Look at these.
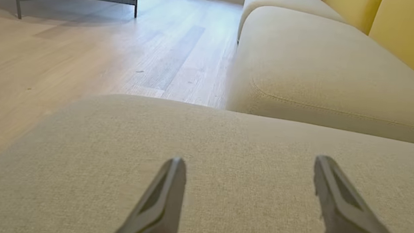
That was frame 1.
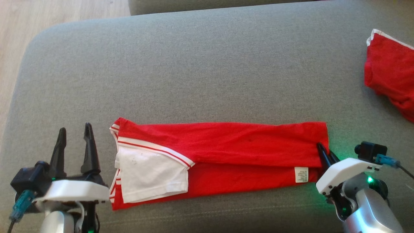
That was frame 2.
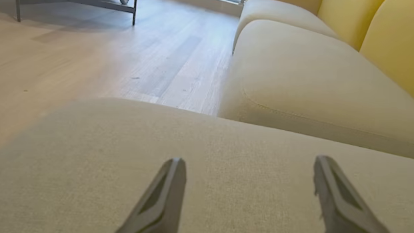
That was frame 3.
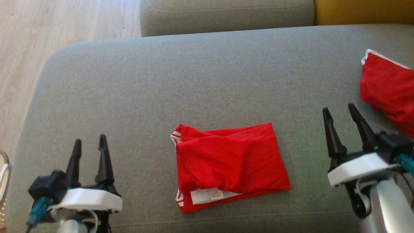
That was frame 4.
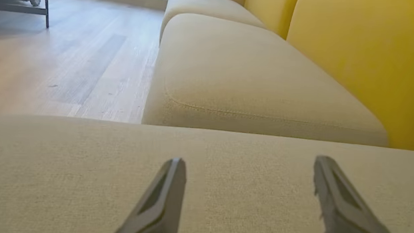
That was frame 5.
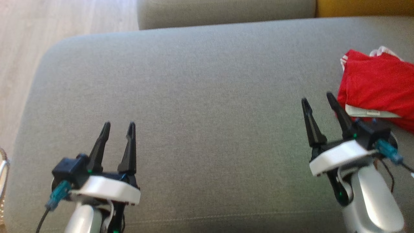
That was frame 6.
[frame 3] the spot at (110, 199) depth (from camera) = 0.30 m
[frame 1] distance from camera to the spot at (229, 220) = 0.27 m
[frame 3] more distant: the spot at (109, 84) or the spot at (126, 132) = the spot at (109, 84)
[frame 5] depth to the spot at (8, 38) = 1.94 m
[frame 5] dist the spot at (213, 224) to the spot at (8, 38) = 2.04 m
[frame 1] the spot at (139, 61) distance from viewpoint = 1.66 m
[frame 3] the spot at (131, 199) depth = 0.30 m
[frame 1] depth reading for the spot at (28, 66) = 1.42 m
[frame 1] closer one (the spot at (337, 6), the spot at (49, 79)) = the spot at (49, 79)
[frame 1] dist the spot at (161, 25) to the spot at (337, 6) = 1.20 m
